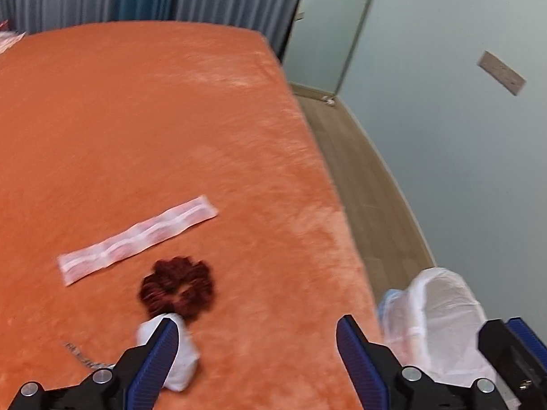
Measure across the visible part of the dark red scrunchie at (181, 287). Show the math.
Actual size ~ 7.9 cm
Edges: (141, 285), (213, 289)
Size in the image = sqrt((213 - 141)**2 + (289 - 285)**2) = 72 px
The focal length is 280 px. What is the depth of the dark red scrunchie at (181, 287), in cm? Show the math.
Depth = focal length * actual size / size in the image = 280 * 7.9 / 72 = 30.7 cm
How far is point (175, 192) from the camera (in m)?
0.387
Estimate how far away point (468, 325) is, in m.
0.394
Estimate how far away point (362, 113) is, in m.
1.591
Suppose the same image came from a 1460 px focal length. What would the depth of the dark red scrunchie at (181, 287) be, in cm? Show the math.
Depth = focal length * actual size / size in the image = 1460 * 7.9 / 72 = 160.2 cm
